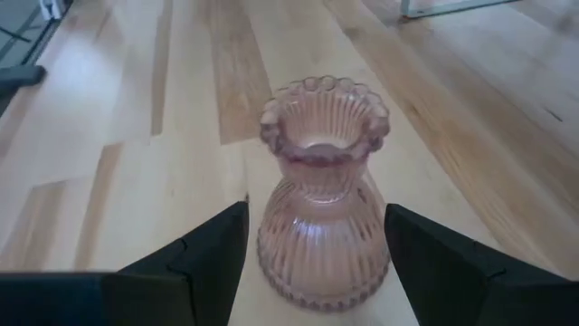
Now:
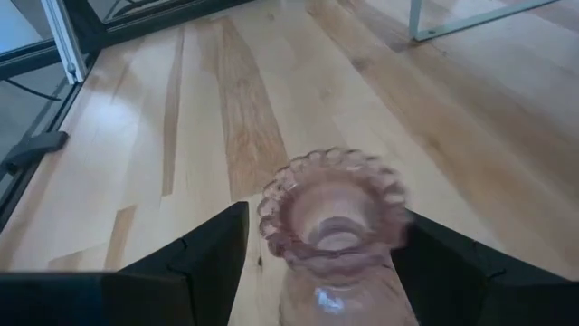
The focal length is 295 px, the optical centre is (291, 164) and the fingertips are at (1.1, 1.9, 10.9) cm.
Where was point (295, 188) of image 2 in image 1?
[292, 105]
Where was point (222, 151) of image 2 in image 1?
[212, 99]
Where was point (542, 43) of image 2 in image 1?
[518, 33]
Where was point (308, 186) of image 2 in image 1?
[303, 105]
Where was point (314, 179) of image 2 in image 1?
[309, 100]
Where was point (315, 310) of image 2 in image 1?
[292, 237]
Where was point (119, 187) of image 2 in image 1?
[105, 123]
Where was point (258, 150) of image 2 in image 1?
[249, 101]
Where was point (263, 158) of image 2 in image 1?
[253, 109]
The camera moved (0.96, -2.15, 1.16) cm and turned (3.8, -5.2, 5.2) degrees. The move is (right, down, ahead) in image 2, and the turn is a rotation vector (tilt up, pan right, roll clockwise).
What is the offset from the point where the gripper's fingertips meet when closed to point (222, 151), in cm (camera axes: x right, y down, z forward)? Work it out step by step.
In image 1: (212, 99)
Lens distortion: small
With the camera's turn undone = (212, 99) rotated by (-3.8, 5.2, -5.2) degrees = (236, 126)
Shift in y = 126 - 151 = -25 px
Pixels from centre = 126 - 164 = -38 px
Depth = (focal length × move down - pixels from centre × move ahead) / shift = (295 × (-2.15) - (-38) × 1.16) / (-25) = (-634.25 - (-44.08)) / (-25) = -590.17 / (-25) = 23.6 cm
Right of the camera = (x - centre x) × depth / focal length = (222 - 291) × 23.6 / 295 = -5.5 cm
Down from the camera = (y - centre y) × depth / focal length = (151 - 164) × 23.6 / 295 = -1.0 cm
From the fingertips = (right, down, depth) - fingertips = (-5.5, -1.0, 23.6) - (1.1, 1.9, 10.9) = (-6.6, -2.9, 12.7) cm
If I closed now, would that point be between the fingertips? no
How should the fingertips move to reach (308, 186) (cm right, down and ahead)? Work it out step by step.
In image 1: (303, 105)
Lens distortion: small
With the camera's turn undone = (303, 105) rotated by (-3.8, 5.2, -5.2) degrees = (325, 123)
Shift in y = 123 - 186 = -63 px
Pixels from centre = 123 - 164 = -41 px
Depth = (focal length × move down - pixels from centre × move ahead) / shift = (295 × (-2.15) - (-41) × 1.16) / (-63) = (-634.25 - (-47.56)) / (-63) = -586.69 / (-63) = 9.3 cm
Right of the camera = (x - centre x) × depth / focal length = (308 - 291) × 9.3 / 295 = 0.5 cm
Down from the camera = (y - centre y) × depth / focal length = (186 - 164) × 9.3 / 295 = 0.7 cm
From the fingertips = (right, down, depth) - fingertips = (0.5, 0.7, 9.3) - (1.1, 1.9, 10.9) = (-0.6, -1.2, -1.6) cm
If I closed now, would that point be between the fingertips? maybe
